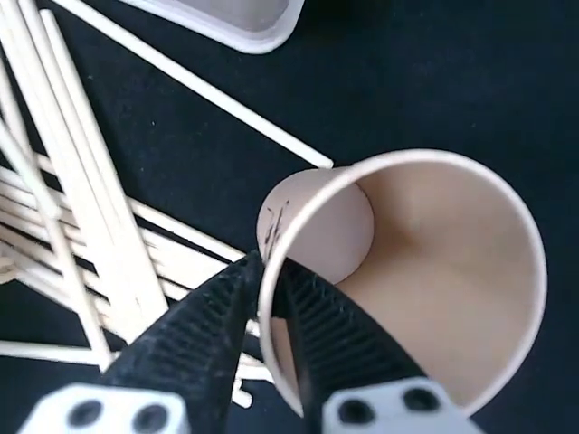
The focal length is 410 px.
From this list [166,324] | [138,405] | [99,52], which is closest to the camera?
[138,405]

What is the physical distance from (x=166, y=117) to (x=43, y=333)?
0.399ft

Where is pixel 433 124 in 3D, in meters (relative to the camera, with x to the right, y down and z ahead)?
(0.067, -0.039, 0.184)

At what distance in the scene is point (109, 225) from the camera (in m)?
0.186

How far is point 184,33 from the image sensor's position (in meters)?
0.173

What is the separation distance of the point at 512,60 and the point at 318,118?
0.287 ft

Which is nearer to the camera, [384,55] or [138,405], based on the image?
[138,405]

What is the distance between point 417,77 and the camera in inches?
7.06

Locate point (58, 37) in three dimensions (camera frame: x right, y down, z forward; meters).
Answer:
(-0.095, -0.072, 0.172)

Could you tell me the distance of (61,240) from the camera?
18.7cm

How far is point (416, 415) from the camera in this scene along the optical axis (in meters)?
0.074

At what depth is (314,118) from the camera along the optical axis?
0.182 metres

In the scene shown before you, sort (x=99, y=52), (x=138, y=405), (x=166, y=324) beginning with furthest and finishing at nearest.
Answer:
(x=99, y=52) → (x=166, y=324) → (x=138, y=405)

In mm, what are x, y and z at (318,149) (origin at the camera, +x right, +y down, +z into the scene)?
(16, -28, 186)

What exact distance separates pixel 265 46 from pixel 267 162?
0.160ft

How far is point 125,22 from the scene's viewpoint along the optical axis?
17.1 centimetres

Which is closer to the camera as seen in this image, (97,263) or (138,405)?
(138,405)

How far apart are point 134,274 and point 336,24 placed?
143 millimetres

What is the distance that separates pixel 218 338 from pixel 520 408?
19.9cm

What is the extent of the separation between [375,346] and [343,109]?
4.55 inches

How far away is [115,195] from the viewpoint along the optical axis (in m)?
0.184

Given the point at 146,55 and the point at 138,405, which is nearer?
the point at 138,405

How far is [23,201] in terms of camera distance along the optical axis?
184 mm
